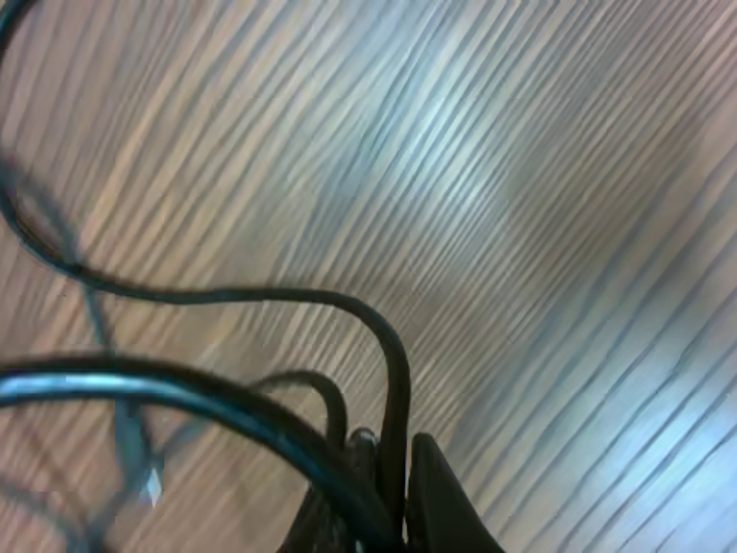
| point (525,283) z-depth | 16.8 cm. |
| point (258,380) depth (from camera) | 20.1 cm. |
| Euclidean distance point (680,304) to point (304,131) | 14.0 cm. |
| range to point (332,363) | 19.2 cm. |
